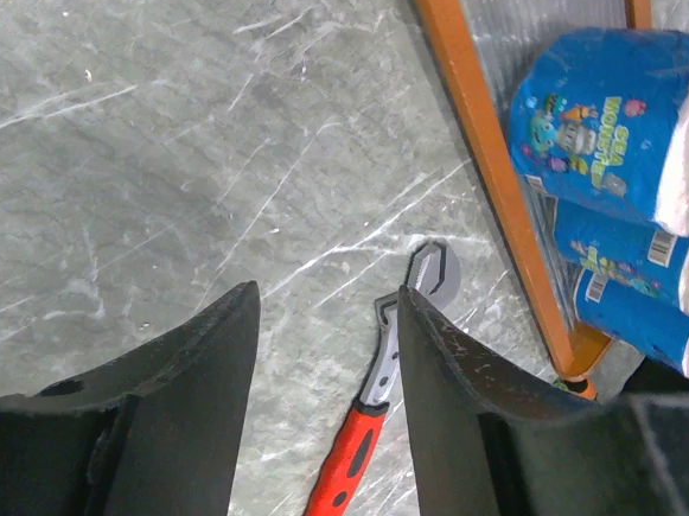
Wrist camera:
Sweeping the orange grip away from the roll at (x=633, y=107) means moving it which way in the image, left or right?
left
Which side edge of the image, right or left, would the roll reach first if pushed sideways along the shortest route out?
right
